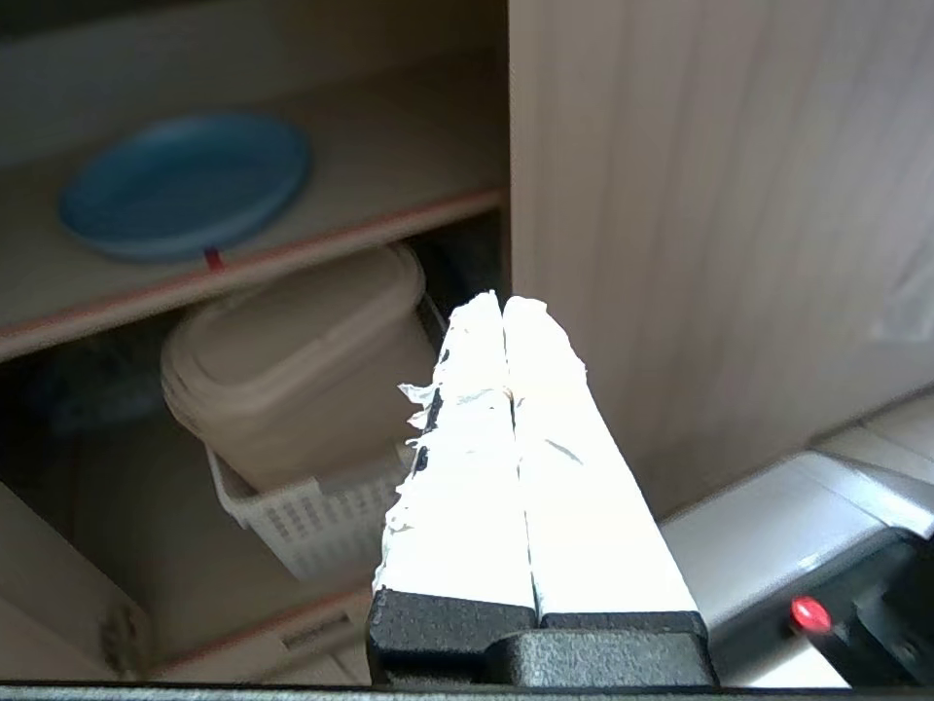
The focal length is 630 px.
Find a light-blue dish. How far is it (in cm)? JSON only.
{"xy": [184, 184], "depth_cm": 53.0}
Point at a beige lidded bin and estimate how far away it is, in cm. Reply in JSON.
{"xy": [293, 370], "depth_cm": 51.5}
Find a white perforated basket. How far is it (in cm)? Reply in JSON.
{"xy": [301, 520], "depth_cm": 61.3}
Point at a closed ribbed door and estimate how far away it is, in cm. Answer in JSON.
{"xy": [700, 213], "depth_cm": 42.1}
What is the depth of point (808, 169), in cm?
43.2
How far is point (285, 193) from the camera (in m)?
0.483
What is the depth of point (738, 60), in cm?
34.5
